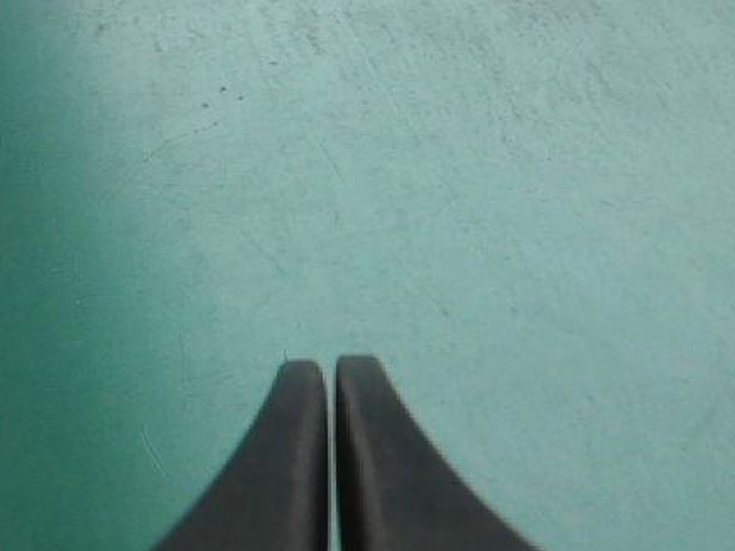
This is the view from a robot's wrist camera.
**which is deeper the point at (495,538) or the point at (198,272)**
point at (198,272)

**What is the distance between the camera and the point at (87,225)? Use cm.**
32.9

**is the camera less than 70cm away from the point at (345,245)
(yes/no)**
yes

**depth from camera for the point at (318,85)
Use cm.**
38.2

